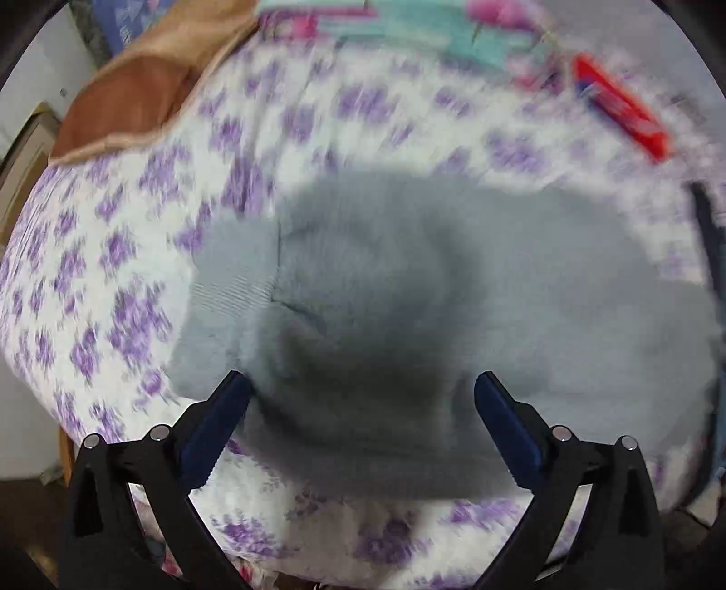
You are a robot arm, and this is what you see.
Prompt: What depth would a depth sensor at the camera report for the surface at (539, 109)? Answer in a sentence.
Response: The distance between the lens and the surface at (539, 109) is 23 centimeters.

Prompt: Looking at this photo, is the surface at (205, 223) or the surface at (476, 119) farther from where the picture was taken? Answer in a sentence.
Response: Measured from the camera, the farther of the surface at (205, 223) and the surface at (476, 119) is the surface at (476, 119).

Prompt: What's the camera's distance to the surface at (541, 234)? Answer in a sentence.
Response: The z-distance from the camera to the surface at (541, 234) is 16 centimeters.

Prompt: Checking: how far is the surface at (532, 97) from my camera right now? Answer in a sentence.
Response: From the viewpoint of this photo, the surface at (532, 97) is 24 centimeters away.

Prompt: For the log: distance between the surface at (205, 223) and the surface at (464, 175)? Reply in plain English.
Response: Straight-line distance, the surface at (205, 223) to the surface at (464, 175): 22 centimeters.

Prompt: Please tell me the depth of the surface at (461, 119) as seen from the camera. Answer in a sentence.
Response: The surface at (461, 119) has a depth from the camera of 23 centimeters.

